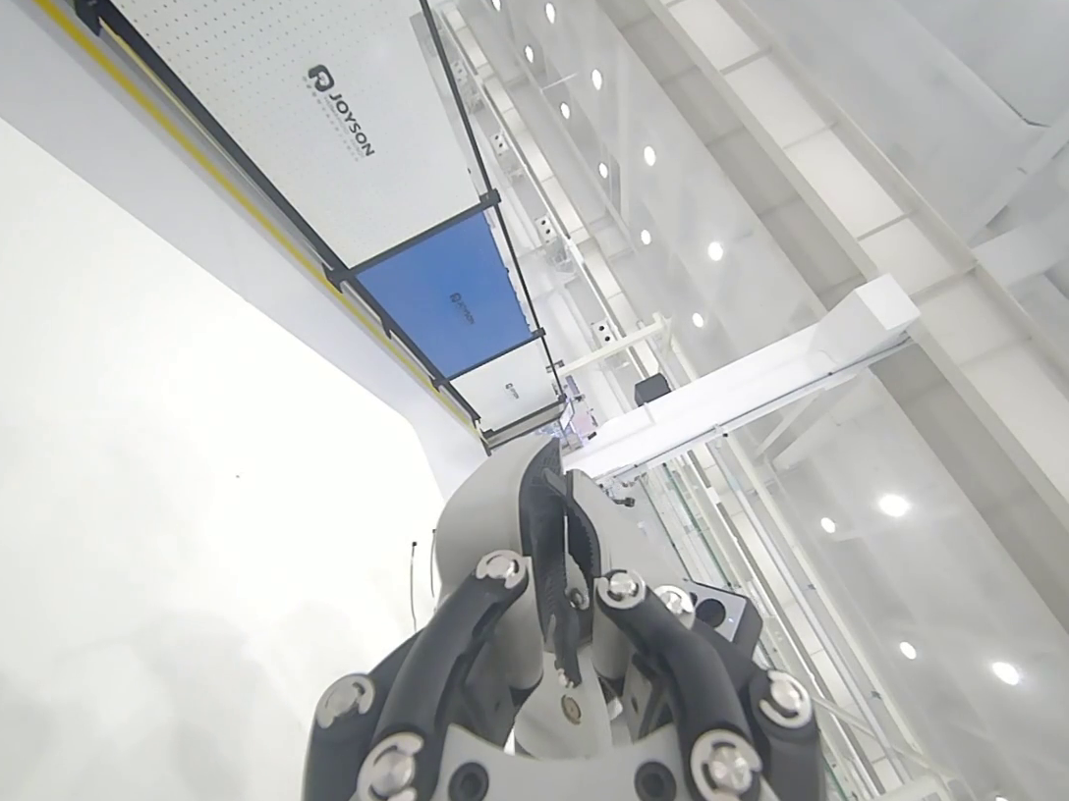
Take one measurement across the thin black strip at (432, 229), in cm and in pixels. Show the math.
Real size: about 83.8 cm
Edges: (330, 280), (498, 197)
Size in pixels = sqrt((498 - 330)^2 + (280 - 197)^2) = 187 px
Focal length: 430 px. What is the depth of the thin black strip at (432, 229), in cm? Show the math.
Depth = focal length * real size / size in pixels = 430 * 83.8 / 187 = 192.7 cm
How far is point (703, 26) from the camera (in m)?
3.40
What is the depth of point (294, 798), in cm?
25.5
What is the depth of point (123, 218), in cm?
31.8
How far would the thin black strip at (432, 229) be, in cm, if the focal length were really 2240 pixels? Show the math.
Depth = focal length * real size / size in pixels = 2240 * 83.8 / 187 = 1003.8 cm
